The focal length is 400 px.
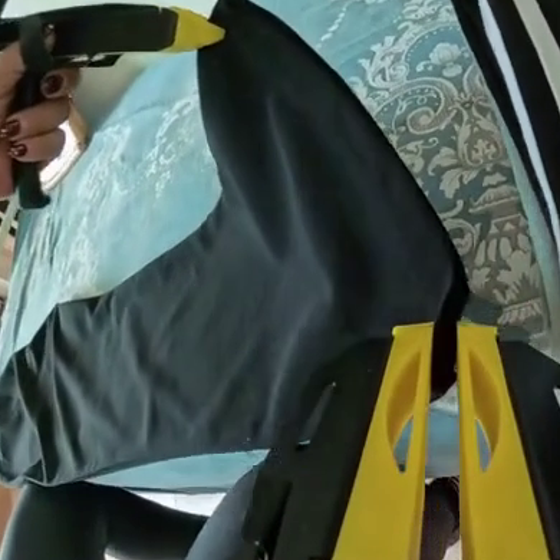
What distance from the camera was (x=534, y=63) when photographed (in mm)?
191

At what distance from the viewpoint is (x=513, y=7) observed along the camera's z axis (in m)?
0.210

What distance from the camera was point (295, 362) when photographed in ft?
1.167

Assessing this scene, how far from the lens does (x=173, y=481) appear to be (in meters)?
0.533

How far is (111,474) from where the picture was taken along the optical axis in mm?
579

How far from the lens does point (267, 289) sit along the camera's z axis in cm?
43.9
